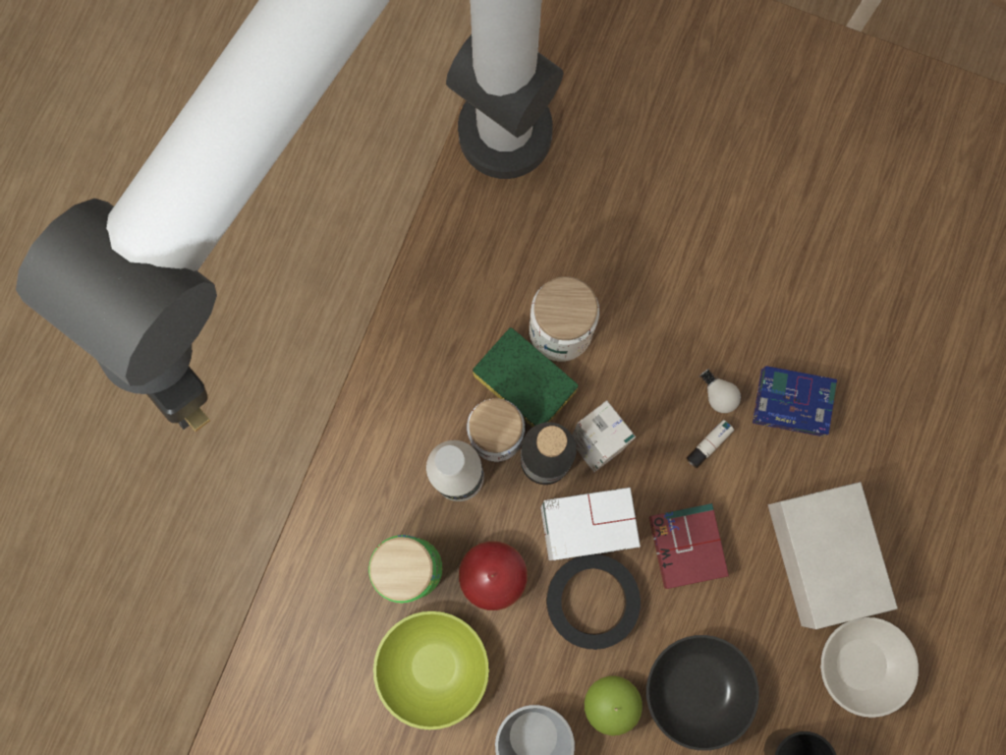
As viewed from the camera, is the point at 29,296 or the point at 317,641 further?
the point at 317,641

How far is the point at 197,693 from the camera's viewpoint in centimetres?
208.5

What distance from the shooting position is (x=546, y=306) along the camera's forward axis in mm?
1320

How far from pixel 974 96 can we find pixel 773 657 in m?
0.747

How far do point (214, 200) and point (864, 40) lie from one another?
1025 mm

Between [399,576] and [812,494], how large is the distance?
1.579 ft

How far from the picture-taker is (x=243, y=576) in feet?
6.941

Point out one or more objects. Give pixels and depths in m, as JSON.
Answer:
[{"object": "jar", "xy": [563, 319], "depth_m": 1.317}, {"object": "bowl", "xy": [869, 667], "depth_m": 1.388}]

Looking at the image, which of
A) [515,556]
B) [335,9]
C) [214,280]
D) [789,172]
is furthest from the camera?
[214,280]

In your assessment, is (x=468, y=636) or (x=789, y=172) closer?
(x=468, y=636)

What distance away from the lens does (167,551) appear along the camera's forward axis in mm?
2123

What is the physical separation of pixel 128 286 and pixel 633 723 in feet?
2.687

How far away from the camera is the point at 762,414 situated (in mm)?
1409

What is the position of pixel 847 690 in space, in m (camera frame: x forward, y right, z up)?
(1.380, 0.402, -0.365)

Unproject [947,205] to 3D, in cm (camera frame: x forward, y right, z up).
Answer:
(147.8, 55.6, 21.4)

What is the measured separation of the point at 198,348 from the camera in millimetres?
2180

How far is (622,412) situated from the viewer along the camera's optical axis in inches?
56.71

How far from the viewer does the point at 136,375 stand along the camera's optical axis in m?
0.805
